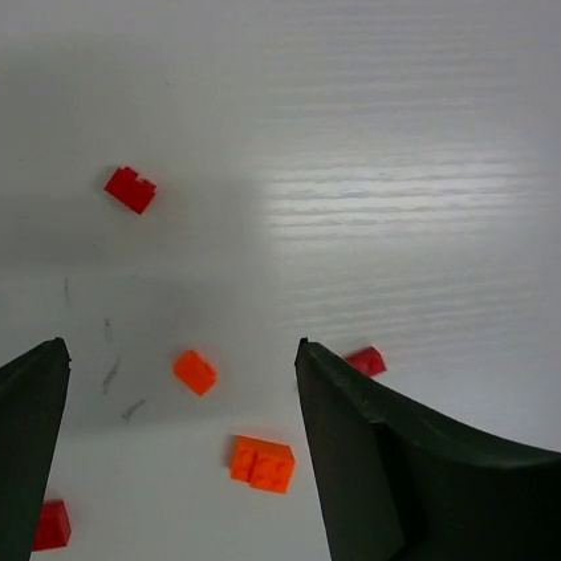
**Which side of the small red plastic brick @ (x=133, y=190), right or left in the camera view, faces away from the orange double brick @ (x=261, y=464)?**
left

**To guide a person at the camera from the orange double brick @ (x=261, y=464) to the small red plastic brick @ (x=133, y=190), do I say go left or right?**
left

